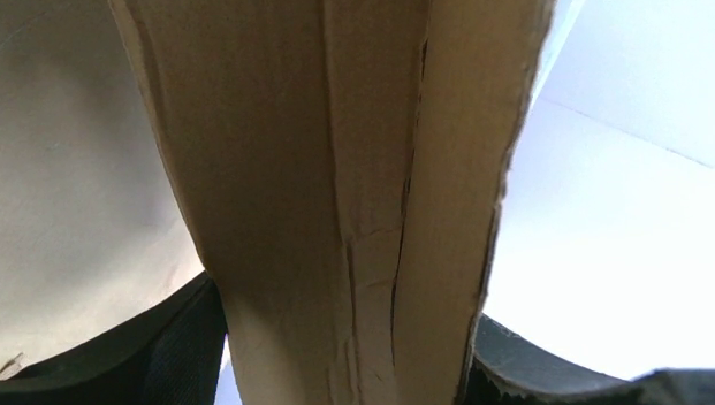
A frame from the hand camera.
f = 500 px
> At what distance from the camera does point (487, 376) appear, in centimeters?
Roughly 7.9 cm.
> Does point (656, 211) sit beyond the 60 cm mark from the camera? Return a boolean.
true
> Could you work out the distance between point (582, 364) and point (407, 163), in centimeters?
Approximately 82.9 cm.
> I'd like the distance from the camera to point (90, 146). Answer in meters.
Around 0.238 m.
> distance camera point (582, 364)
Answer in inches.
About 31.6 in from the camera.
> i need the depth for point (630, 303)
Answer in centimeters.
Point (630, 303) sits about 82.4 cm away.
